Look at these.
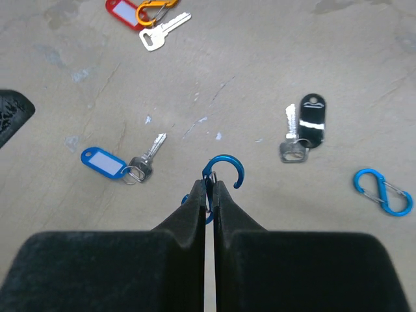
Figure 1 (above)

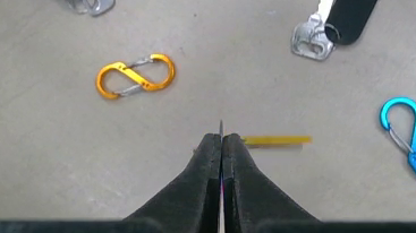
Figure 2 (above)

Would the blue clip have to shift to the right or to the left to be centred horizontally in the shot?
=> Left.
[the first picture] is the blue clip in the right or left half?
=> Right.
